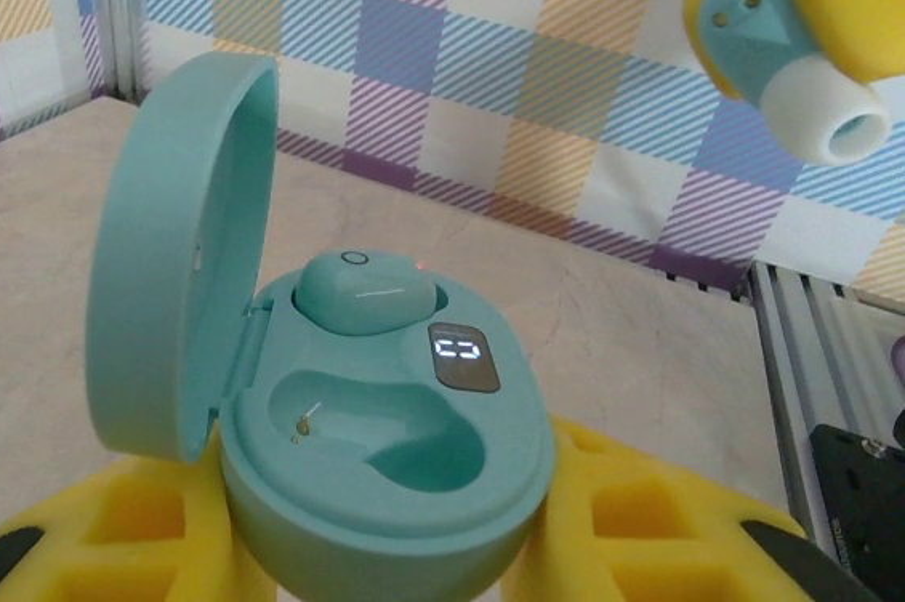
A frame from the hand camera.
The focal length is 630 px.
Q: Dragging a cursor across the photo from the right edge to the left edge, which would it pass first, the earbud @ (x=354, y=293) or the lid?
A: the earbud
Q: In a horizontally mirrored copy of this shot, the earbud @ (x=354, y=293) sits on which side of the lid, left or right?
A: left
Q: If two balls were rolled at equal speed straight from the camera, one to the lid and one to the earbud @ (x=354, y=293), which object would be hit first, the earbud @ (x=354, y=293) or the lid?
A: the lid
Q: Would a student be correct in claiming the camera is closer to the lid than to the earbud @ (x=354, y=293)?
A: yes
